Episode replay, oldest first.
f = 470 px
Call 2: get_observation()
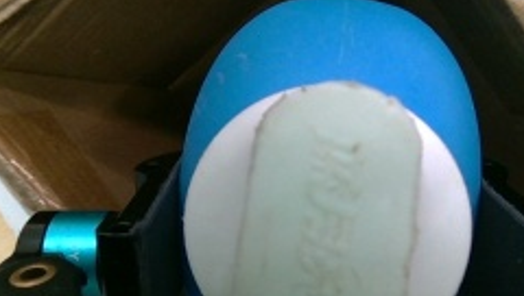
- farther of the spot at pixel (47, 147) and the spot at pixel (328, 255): The spot at pixel (47, 147)
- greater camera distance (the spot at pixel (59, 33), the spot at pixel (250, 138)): The spot at pixel (59, 33)
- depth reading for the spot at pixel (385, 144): 6.6 cm
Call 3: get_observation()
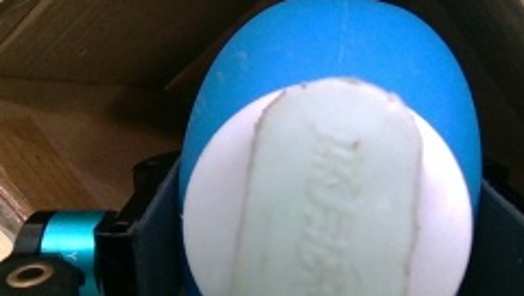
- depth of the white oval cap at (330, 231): 6.7 cm
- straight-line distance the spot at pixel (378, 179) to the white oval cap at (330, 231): 1.0 cm
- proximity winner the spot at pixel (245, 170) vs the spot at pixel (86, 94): The spot at pixel (245, 170)
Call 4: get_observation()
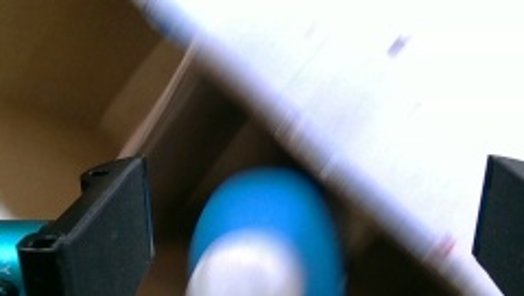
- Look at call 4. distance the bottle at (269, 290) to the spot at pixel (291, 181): 5.0 cm
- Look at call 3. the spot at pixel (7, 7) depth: 8.3 cm
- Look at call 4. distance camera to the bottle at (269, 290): 13.2 cm
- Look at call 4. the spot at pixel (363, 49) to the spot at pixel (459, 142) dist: 8.8 cm
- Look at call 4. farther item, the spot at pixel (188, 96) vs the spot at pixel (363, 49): The spot at pixel (363, 49)
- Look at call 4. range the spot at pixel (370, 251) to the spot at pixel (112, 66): 20.8 cm
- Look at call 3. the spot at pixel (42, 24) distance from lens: 9.8 cm
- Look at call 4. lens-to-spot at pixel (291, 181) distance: 17.3 cm
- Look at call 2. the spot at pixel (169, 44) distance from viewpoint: 17.9 cm
